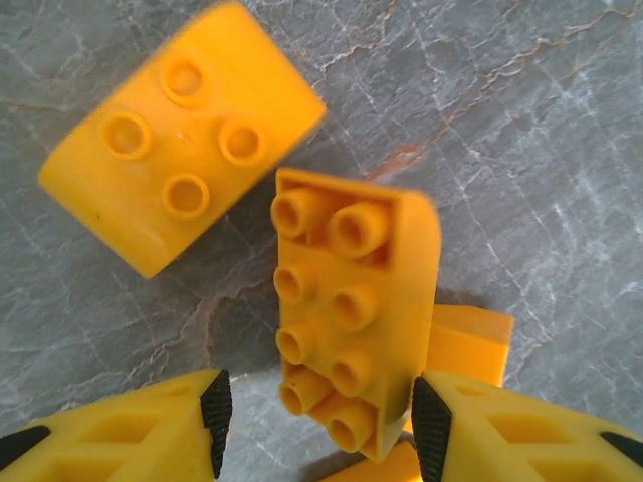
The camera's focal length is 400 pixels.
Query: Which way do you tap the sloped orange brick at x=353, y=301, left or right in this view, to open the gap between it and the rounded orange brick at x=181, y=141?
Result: right
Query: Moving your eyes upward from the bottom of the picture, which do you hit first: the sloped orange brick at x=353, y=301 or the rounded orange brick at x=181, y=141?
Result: the sloped orange brick
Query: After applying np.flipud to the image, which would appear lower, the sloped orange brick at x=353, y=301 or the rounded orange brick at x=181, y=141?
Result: the rounded orange brick
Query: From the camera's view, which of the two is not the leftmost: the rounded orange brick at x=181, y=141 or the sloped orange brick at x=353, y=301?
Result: the sloped orange brick
